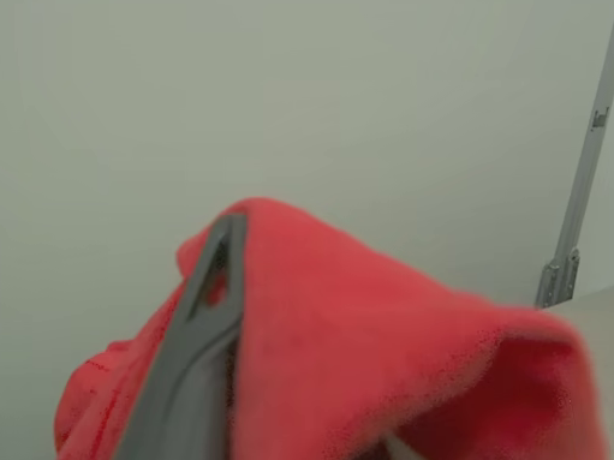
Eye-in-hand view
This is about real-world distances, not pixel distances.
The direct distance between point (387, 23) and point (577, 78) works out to 41cm.
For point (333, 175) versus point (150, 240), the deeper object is point (333, 175).
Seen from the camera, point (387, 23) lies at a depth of 64cm.
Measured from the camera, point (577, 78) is 90cm away.
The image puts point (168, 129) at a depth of 54cm.
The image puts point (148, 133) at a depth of 53cm.
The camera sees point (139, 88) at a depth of 51cm.
